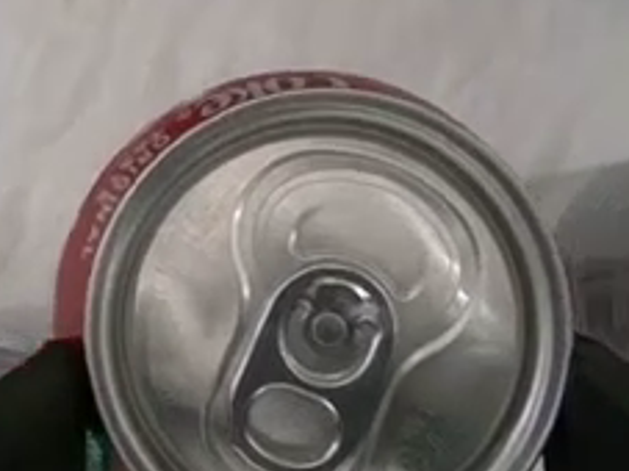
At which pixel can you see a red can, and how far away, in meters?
(325, 339), 0.098 meters

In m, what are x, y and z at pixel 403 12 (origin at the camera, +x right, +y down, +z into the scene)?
(0.021, -0.055, 0.227)

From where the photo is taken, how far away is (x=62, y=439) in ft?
0.308

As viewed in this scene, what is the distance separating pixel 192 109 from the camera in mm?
99

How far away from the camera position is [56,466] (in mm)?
94

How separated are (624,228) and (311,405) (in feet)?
0.280

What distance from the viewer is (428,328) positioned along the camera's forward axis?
9.9 cm

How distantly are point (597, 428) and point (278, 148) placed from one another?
43 mm

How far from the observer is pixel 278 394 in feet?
0.317

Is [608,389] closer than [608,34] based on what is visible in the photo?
Yes

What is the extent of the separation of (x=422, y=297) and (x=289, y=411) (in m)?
0.019

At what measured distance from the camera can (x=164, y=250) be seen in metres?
0.097

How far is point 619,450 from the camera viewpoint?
8.7 centimetres

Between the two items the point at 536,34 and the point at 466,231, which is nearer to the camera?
the point at 466,231

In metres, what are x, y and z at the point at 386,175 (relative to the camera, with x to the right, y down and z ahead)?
(0.007, -0.007, 0.101)

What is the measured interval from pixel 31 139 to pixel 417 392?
14.3cm

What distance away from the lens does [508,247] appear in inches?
3.98
